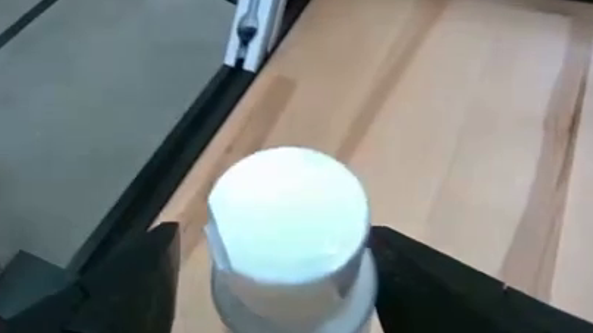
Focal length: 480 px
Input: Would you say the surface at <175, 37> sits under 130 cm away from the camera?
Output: No.
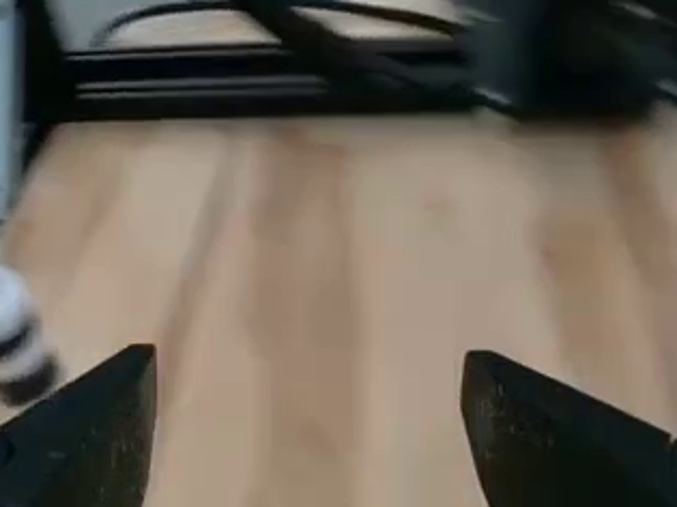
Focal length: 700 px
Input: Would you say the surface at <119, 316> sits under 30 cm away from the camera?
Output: No.
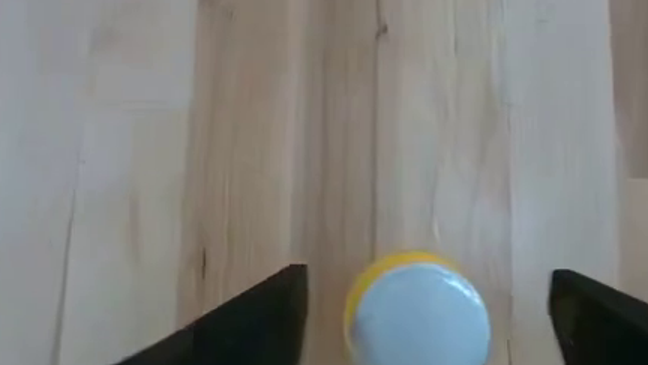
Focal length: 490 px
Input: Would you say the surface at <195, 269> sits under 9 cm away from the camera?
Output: No.
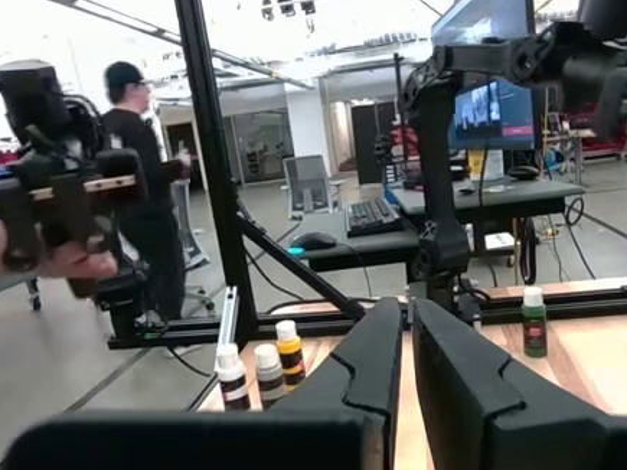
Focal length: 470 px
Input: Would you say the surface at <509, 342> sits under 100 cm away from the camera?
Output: Yes.
